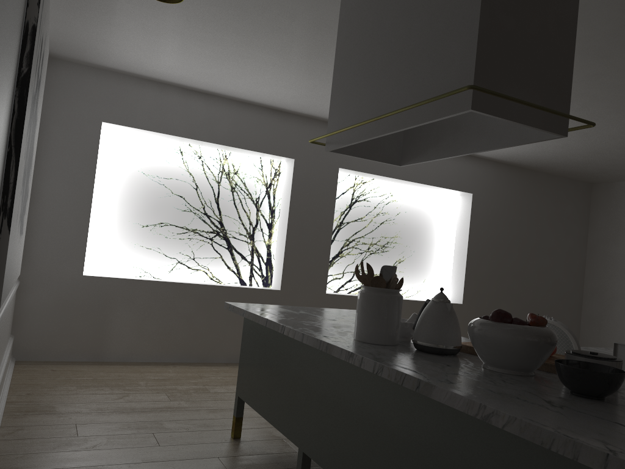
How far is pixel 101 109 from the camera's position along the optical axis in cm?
442

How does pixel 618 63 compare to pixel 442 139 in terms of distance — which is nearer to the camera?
pixel 442 139

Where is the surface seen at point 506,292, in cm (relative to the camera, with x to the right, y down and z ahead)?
(230, 68, 642)

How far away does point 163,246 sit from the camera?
505cm

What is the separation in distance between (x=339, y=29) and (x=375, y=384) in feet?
4.93

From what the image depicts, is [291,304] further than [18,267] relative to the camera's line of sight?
Yes

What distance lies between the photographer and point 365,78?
210 cm

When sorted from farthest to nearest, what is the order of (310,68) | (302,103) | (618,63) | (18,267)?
(302,103), (310,68), (618,63), (18,267)

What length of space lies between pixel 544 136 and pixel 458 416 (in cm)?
96

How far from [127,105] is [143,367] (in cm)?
216

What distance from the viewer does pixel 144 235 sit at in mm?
4973

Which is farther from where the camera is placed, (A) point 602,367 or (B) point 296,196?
(B) point 296,196

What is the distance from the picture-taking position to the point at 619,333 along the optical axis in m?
6.52

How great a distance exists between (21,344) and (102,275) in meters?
0.79

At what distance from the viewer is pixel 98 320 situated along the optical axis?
442 centimetres

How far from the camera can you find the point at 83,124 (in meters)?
4.36

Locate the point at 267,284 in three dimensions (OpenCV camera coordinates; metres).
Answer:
(-0.46, 0.51, 5.51)

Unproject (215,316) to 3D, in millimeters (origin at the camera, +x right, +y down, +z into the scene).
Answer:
(-868, 731, 4857)

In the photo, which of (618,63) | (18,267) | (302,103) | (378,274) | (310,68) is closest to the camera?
(18,267)

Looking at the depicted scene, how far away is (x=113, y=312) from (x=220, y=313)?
91 cm

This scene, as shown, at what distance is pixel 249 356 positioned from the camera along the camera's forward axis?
2.85m

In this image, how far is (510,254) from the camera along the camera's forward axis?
21.1 feet

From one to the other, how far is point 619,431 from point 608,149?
485 cm
